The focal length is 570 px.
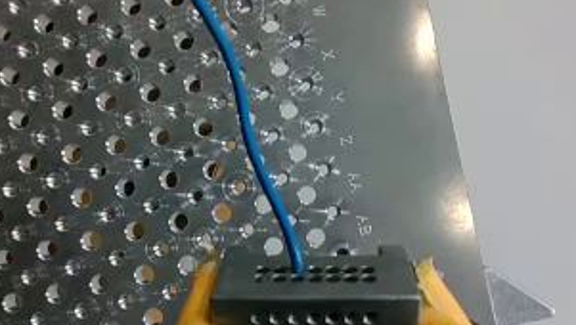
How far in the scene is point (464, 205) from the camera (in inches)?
10.27

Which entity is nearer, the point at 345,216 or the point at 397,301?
the point at 397,301

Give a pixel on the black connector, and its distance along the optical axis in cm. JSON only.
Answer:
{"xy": [314, 276], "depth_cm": 11.4}

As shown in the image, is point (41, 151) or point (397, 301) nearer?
point (397, 301)

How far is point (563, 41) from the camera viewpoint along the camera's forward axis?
27.2cm

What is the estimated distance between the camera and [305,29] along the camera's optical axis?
26.8cm

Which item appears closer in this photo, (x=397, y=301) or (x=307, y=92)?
(x=397, y=301)

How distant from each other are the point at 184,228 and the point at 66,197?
0.181 feet

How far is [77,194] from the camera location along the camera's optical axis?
26.4 cm

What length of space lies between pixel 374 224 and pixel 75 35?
0.160m

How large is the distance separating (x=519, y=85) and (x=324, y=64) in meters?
0.094

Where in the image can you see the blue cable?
[249,130]

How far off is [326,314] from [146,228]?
17.1 cm

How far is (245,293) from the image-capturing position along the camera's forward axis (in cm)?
10.8

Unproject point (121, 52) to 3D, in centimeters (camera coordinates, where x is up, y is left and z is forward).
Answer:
(5.0, 7.5, 26.8)

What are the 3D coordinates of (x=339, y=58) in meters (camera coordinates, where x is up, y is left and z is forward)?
(0.048, -0.024, 0.267)

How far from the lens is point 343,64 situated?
267 mm

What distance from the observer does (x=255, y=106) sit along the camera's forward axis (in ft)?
0.872

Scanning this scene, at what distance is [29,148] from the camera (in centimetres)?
26.6
